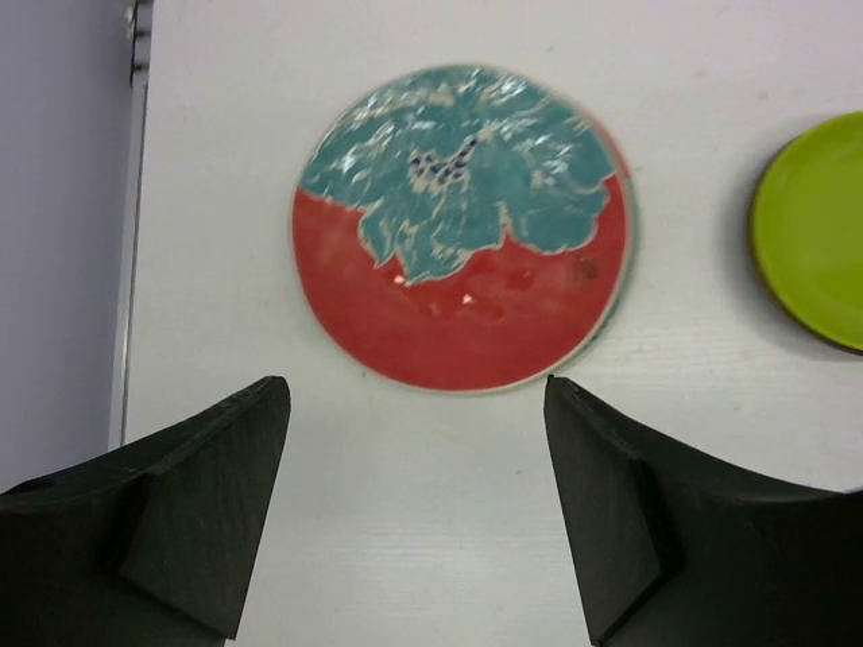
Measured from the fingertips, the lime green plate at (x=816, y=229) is 12.3 inches away.
